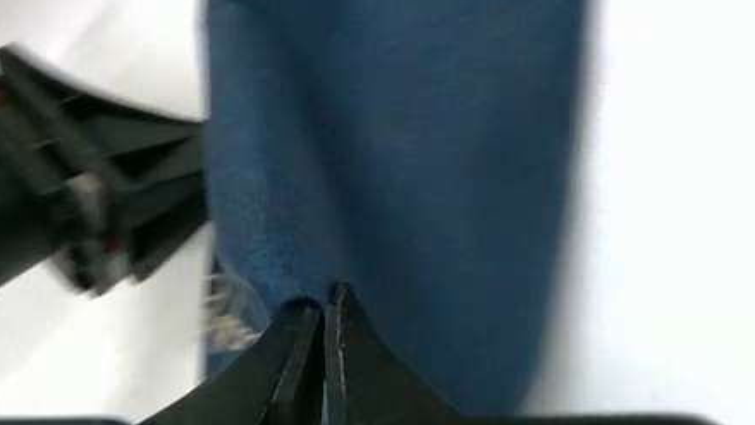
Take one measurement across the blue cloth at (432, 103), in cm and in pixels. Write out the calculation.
True size: about 13.0 cm
Opposite edges: (212, 88), (577, 114)
Size in pixels = sqrt((577 - 212)^2 + (114 - 88)^2) = 366 px
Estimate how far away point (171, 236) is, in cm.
31.4
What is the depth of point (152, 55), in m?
0.407
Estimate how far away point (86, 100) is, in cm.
29.6
